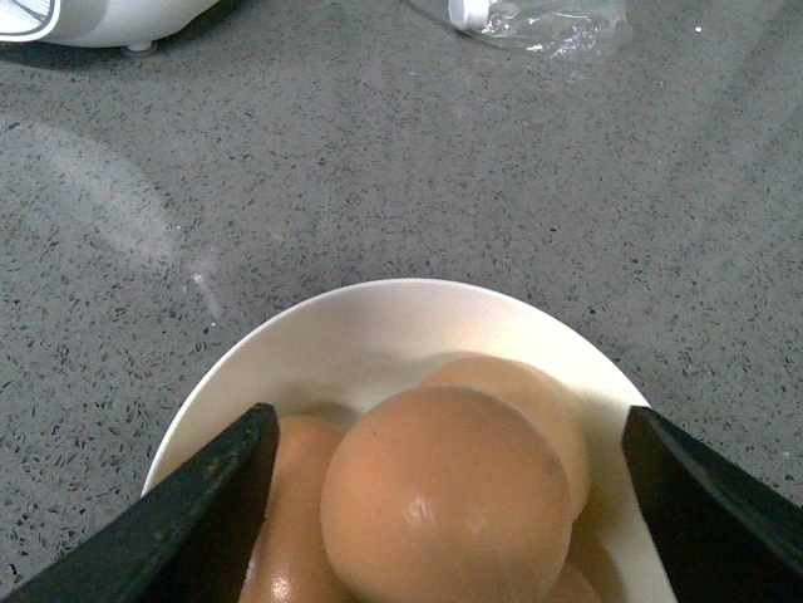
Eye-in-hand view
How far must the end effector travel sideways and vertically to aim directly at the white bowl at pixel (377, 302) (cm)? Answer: Left by 1.5 cm and up by 0.5 cm
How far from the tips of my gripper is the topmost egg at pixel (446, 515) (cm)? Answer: About 3.2 cm
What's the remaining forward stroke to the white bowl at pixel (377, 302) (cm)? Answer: About 4.0 cm
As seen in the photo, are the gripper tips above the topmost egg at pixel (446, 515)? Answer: Yes
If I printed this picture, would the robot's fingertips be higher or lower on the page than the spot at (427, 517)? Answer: Higher
